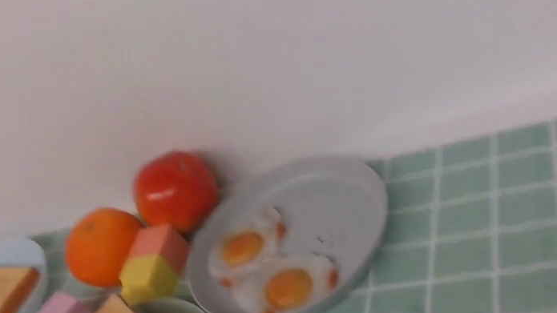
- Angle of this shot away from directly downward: 57°
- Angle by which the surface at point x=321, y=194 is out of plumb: 88°
